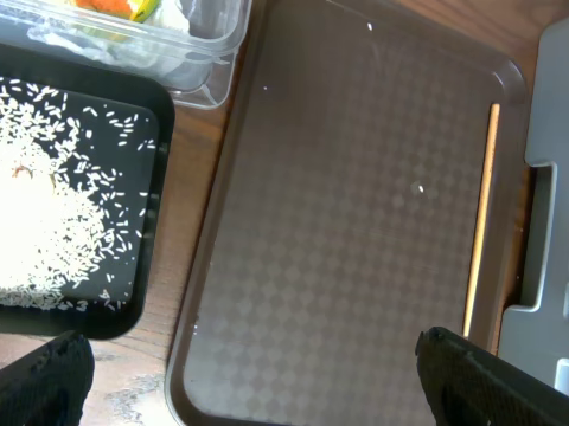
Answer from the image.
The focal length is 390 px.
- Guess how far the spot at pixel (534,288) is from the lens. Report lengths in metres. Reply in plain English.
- The depth of the spot at pixel (534,288) is 0.397 m.
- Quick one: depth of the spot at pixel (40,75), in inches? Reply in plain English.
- The depth of the spot at pixel (40,75) is 10.8 in.
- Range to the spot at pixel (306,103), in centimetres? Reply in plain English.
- The estimated depth of the spot at pixel (306,103) from the camera is 35.3 cm.
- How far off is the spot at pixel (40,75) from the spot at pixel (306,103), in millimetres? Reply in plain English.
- The distance of the spot at pixel (306,103) from the spot at pixel (40,75) is about 218 mm.
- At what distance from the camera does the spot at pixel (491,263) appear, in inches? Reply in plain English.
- From where the picture was taken, the spot at pixel (491,263) is about 16.2 in away.
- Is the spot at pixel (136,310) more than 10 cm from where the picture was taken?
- Yes.
